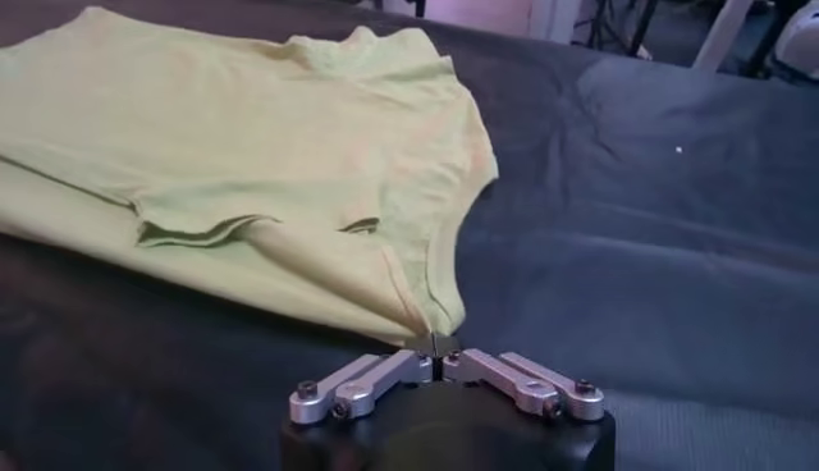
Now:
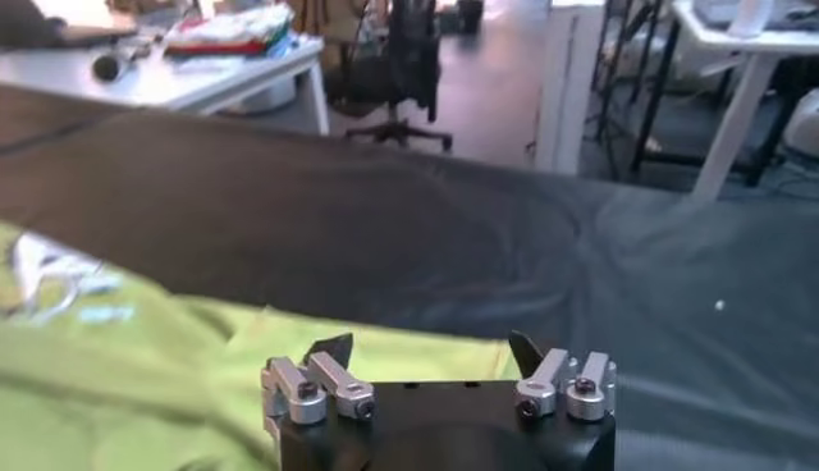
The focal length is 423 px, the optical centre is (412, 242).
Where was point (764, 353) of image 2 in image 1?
[715, 190]
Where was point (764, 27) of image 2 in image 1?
out of view
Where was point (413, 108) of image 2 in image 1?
[400, 1]
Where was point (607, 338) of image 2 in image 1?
[579, 175]
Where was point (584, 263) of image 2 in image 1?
[564, 116]
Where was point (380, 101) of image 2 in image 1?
out of view
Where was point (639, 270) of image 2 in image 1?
[614, 124]
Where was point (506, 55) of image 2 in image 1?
out of view
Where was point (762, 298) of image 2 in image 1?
[722, 149]
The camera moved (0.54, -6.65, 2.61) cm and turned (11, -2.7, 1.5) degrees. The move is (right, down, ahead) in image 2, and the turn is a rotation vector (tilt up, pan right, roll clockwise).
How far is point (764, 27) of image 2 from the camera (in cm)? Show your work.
Same point in image 1: out of view, so can't triangulate
Depth by eye ~ 98.9 cm
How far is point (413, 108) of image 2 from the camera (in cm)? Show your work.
Same point in image 1: (400, 1)
Lens distortion: small
Corrected for the turn = (400, 1) rotated by (-11, 2.7, -1.5) degrees = (415, 99)
Parallax in y = 99 - 108 = -9 px, too small to triangulate
Depth by eye ~ 269.0 cm
